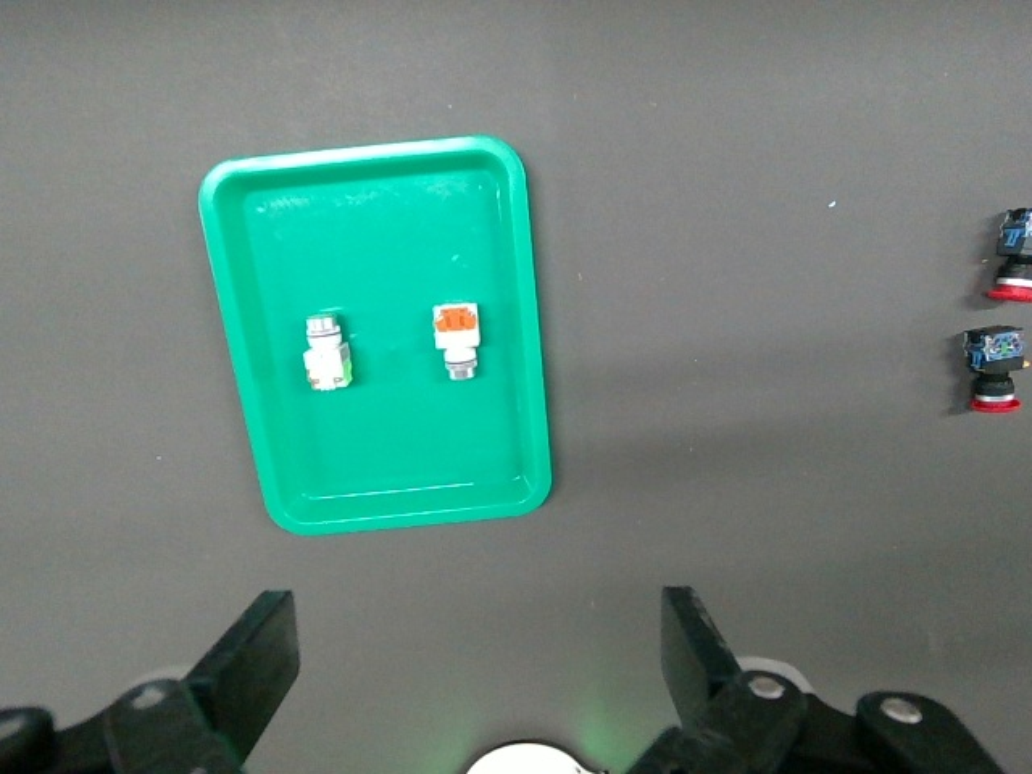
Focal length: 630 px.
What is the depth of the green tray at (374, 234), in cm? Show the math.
Physical size ≈ 32.9 cm
Edges: (358, 148), (394, 526)
Size in the image = √((394 - 358)² + (526 - 148)²) = 380 px
Distance from the camera = focal length · physical size / size in the image = 630 · 32.9 / 380 = 54.5 cm
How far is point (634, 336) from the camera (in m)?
0.57
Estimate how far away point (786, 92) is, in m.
0.51
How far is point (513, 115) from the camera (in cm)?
51.2
